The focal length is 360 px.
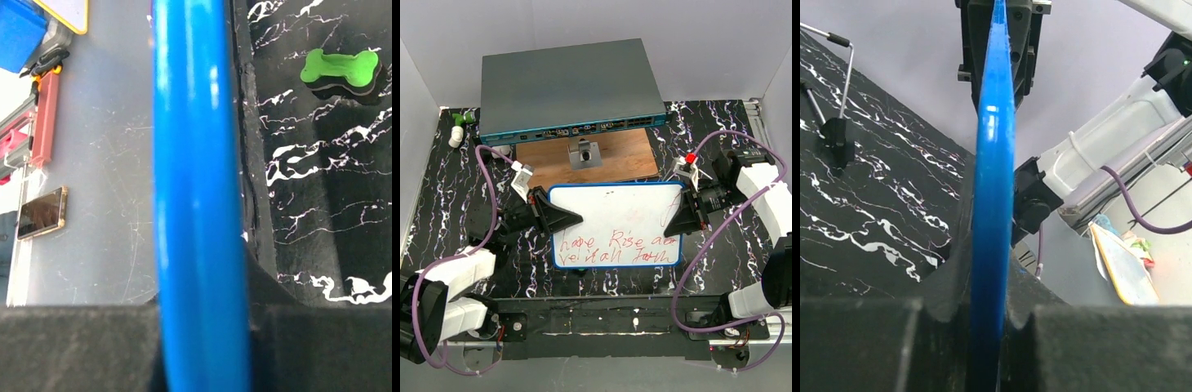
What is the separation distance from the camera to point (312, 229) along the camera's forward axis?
0.329 m

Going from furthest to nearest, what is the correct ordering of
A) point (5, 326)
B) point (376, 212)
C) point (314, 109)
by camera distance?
point (314, 109), point (376, 212), point (5, 326)

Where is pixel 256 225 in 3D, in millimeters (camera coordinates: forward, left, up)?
(376, -66, -32)

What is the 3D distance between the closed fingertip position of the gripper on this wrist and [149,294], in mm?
338

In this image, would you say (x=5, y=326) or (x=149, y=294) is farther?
(x=149, y=294)

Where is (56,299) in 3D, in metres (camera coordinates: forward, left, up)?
(0.615, 0.232, -0.175)

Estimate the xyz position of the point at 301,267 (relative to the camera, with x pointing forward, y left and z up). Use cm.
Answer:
(32.8, -10.1, -6.8)

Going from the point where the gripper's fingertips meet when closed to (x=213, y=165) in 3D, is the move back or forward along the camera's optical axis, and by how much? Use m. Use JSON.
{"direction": "back", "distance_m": 0.101}

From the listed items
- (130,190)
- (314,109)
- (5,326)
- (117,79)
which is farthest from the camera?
(117,79)

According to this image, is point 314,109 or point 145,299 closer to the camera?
point 314,109

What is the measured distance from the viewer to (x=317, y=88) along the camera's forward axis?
349 millimetres

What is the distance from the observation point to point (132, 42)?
0.633 m

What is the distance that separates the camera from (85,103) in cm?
70.2

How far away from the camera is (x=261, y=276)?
3.93 inches

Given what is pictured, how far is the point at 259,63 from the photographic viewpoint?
42.5cm

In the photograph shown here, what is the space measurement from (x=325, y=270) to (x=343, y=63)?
19.4 centimetres

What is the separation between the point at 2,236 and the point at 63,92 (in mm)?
378

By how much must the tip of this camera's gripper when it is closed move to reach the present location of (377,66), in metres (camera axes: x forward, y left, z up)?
(0.155, -0.157, 0.136)

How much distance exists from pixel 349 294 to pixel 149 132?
1.206ft

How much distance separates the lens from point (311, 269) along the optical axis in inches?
12.64

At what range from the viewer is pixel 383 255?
280 millimetres

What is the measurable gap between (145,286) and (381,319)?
459 mm

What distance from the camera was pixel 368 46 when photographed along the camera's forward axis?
1.082 ft

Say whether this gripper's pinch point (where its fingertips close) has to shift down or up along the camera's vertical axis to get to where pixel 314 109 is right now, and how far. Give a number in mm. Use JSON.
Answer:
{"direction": "up", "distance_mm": 108}

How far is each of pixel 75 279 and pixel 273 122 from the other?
15.94 inches

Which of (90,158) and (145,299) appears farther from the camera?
(90,158)

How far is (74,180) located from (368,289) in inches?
21.11
